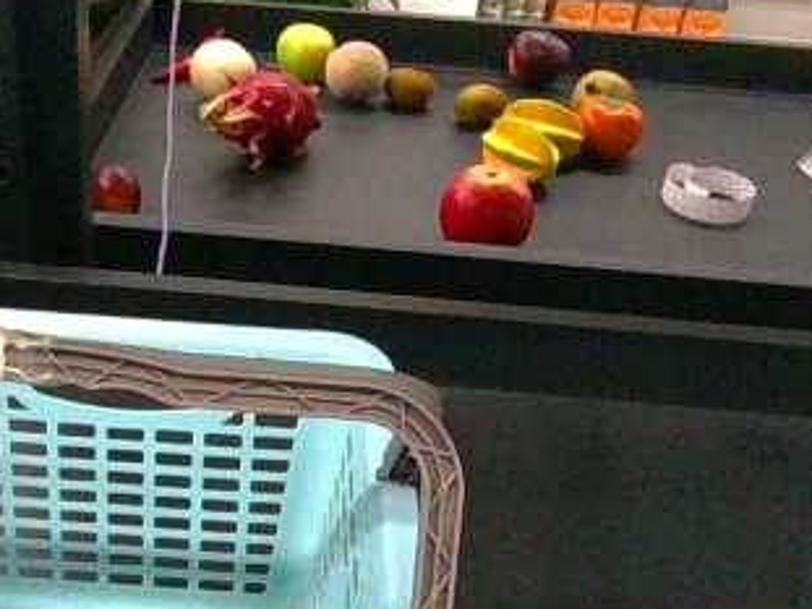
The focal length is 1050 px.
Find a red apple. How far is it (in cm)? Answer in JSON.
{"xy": [486, 207], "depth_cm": 107.6}
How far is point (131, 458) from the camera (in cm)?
60.6
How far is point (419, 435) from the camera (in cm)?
33.5
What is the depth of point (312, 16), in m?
1.563
